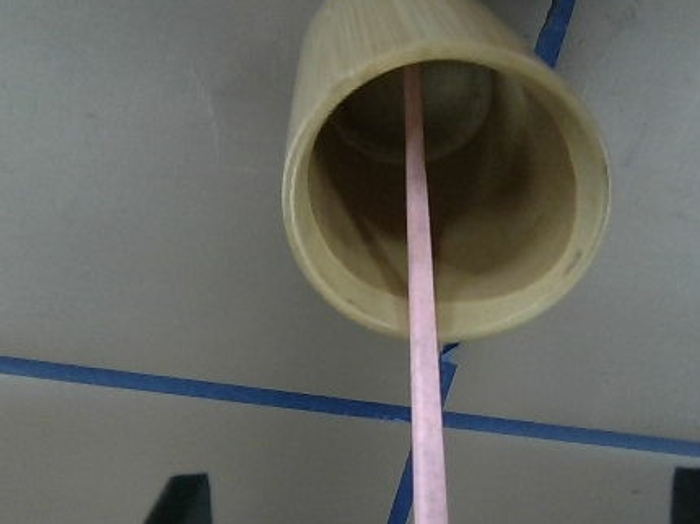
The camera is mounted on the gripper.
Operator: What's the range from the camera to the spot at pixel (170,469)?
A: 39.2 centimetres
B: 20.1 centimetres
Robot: A
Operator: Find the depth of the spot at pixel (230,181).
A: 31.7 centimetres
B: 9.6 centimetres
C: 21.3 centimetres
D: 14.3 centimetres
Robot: A
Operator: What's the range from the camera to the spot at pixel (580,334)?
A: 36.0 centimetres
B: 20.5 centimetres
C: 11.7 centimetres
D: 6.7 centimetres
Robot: A
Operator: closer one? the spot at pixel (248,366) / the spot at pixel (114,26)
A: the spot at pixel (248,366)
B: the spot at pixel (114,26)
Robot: B
